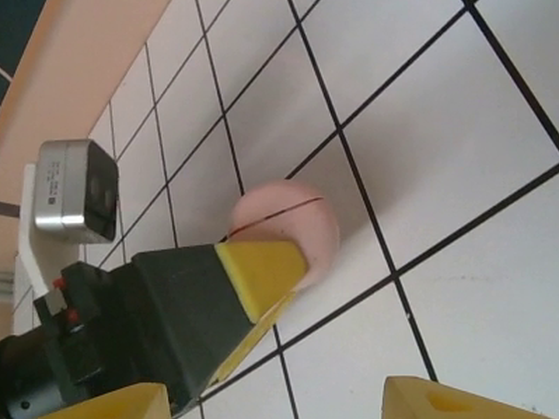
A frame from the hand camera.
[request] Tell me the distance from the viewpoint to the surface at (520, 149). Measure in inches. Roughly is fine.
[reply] 10 inches
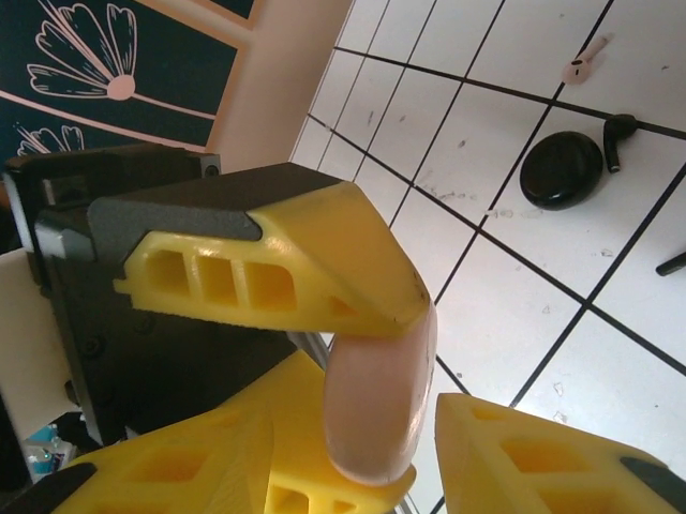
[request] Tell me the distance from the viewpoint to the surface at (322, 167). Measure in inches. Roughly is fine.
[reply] 22 inches
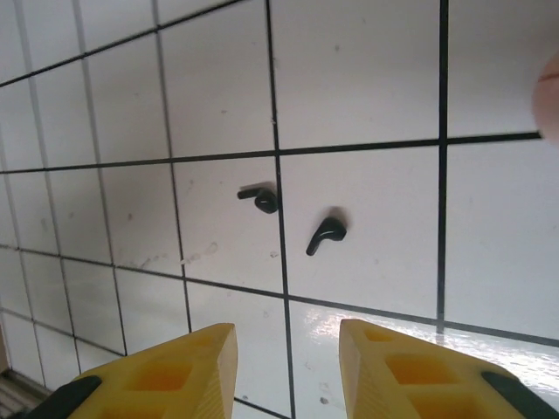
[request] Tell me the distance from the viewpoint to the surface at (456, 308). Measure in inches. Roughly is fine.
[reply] 7 inches
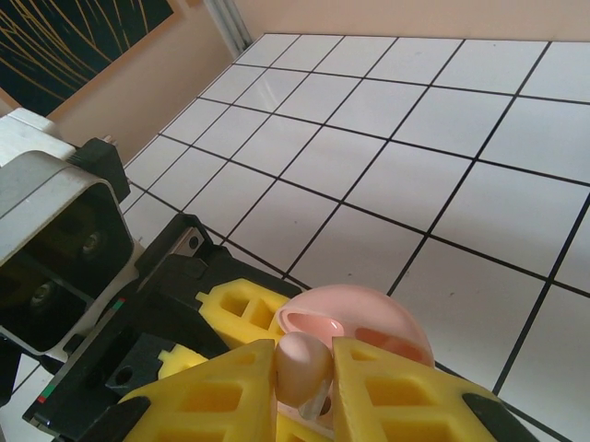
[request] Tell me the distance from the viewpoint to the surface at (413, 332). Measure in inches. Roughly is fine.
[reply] 4 inches
